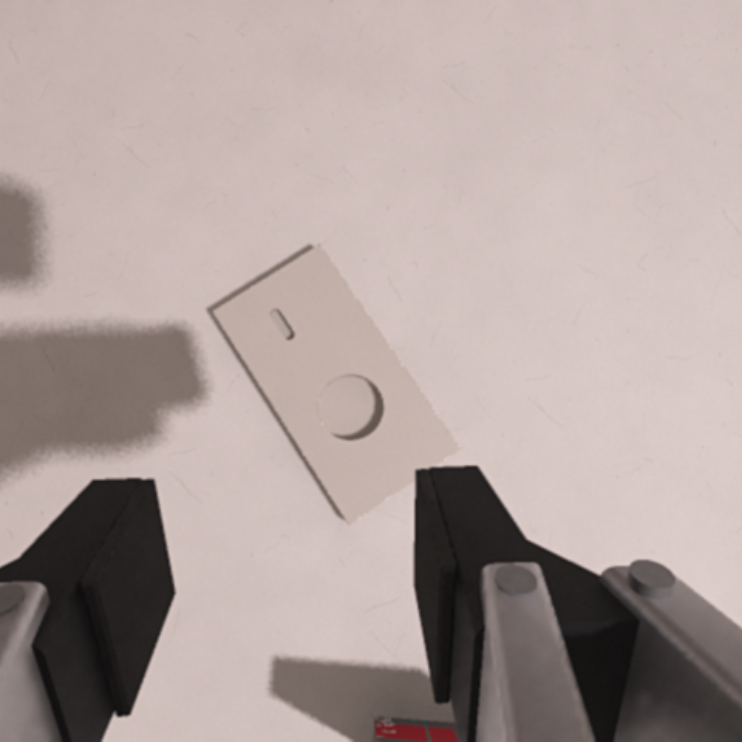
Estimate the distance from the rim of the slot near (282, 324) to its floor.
roughly 0.5 cm
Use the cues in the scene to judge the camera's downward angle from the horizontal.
roughly 80°
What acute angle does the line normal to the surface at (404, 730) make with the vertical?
roughly 90°
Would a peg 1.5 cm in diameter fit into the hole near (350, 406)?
yep
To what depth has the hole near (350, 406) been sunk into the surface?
roughly 0.7 cm
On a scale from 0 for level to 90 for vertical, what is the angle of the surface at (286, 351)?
roughly 0°
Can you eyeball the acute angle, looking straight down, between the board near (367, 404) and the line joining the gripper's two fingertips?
roughly 59°
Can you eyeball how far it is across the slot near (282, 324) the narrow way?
roughly 0.5 cm
